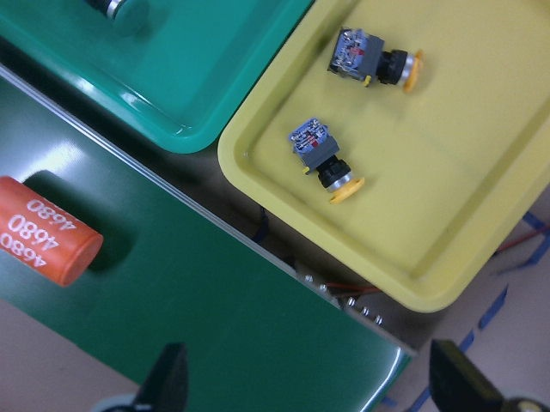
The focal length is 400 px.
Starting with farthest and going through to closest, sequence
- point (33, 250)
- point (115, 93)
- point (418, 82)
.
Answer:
1. point (418, 82)
2. point (115, 93)
3. point (33, 250)

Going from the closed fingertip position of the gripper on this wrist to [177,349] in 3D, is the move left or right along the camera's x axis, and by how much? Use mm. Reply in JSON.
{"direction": "left", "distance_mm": 46}

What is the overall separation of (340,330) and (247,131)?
0.613ft

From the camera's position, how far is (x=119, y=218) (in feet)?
1.012

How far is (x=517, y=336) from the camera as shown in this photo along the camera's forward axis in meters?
0.405

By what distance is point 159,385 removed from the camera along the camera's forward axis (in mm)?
113

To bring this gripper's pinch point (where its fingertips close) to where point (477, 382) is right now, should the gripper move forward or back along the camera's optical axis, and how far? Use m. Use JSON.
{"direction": "back", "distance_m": 0.046}

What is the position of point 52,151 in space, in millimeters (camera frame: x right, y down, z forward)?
(-173, -39, 301)

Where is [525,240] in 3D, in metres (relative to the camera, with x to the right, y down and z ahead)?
(0.243, 0.037, 0.391)

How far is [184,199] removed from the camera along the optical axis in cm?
31.1

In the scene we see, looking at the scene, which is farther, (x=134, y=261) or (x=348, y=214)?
(x=348, y=214)

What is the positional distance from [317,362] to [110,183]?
21.9 centimetres

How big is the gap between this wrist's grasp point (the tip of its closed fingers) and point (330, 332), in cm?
17.3

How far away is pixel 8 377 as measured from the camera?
0.396m

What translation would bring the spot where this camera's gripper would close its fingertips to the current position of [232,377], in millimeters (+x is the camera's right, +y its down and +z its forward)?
(-50, 83, 167)

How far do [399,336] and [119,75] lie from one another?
0.367 m

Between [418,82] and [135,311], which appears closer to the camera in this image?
[135,311]

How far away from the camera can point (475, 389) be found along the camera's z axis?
11.1 centimetres

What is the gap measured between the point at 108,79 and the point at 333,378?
1.066 feet

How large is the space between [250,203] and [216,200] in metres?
0.032

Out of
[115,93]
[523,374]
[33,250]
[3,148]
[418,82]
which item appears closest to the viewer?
[33,250]

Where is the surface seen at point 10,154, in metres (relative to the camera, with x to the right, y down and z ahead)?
(-0.205, -0.038, 0.300)

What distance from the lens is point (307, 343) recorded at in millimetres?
324

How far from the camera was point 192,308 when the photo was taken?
31.9 centimetres

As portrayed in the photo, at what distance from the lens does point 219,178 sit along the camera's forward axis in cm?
37.5

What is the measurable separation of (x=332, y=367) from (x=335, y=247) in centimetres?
10.1
